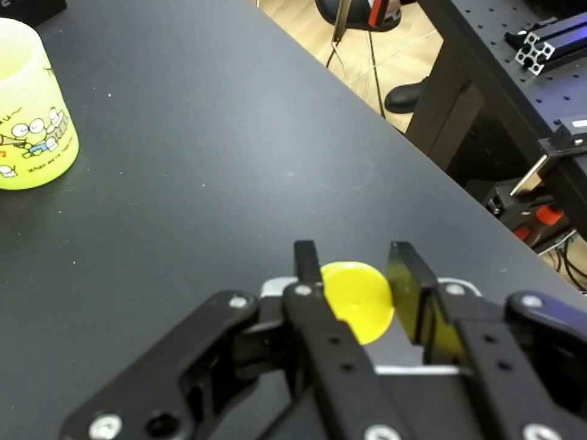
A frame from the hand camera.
What's the camera's distance to the mug at [18, 112]?
about 29.9 cm
depth from camera for the point at [397, 322]
about 31.7 cm
From where this photo was taken, how far away is the point at [578, 189]?
about 38.4 cm
Give an estimate of the distance between the point at [9, 278] and the mug at [18, 112].
about 11.6 cm
Tell me the depth offset from the point at [309, 212] to the point at [341, 52].
about 144.9 cm
Where along the depth axis is the point at [9, 278], counting from the camera?
about 30.7 cm
